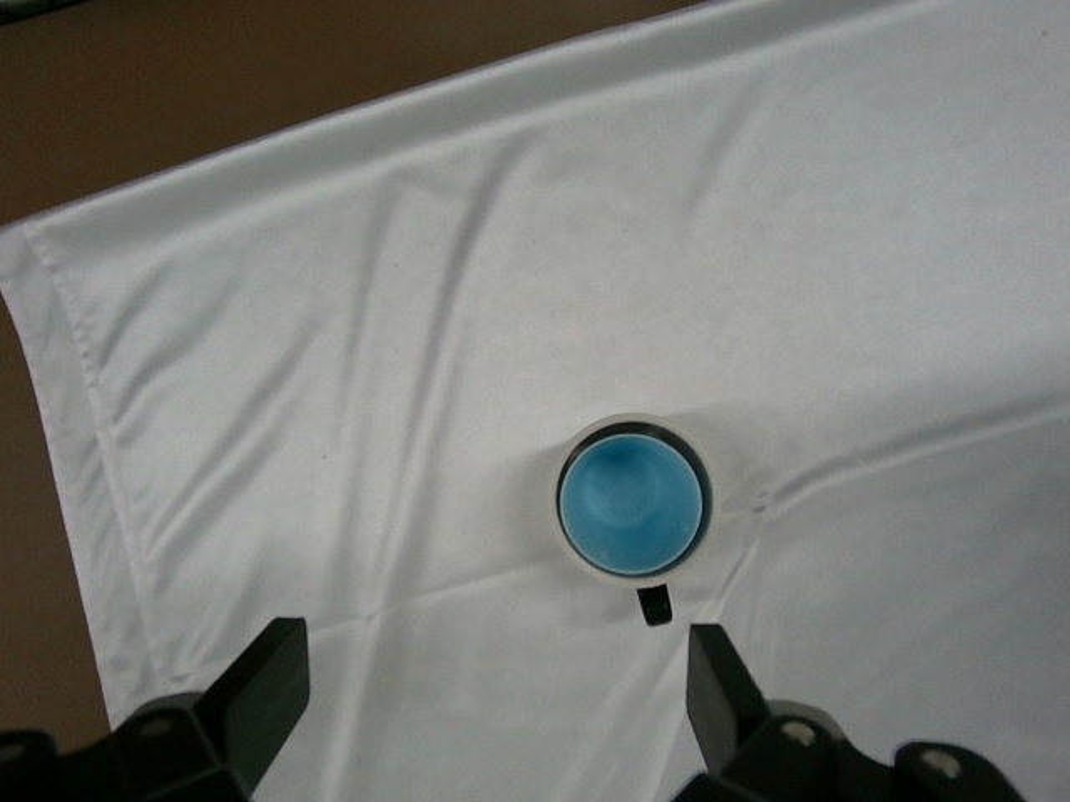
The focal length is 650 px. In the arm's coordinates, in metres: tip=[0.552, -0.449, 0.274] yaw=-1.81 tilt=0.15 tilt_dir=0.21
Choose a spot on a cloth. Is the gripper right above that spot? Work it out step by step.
Cloth: pixel (763, 224)
Where the gripper would land: (554, 519)
Gap right in the image ≈ 0.146 m
Gap up in the image ≈ 0.196 m
Image right, in the arm's axes = (cos(yaw), sin(yaw)) = (cos(-1.81), sin(-1.81)) = (-0.237, -0.972)
Image up, in the arm's axes = (-sin(yaw), cos(yaw)) = (0.972, -0.237)
Move = gap right × image right + gap up × image up = 0.146 × (-0.237, -0.972) + 0.196 × (0.972, -0.237) = (0.156, -0.188) m
Goal = tip + move = (0.552, -0.449) + (0.156, -0.188) = (0.708, -0.637) m
Length of the move = √(0.156² + (-0.188)²) = 0.244 m
Lined up (within 0.02 m)? 0.244 ≥ 0.02, so no
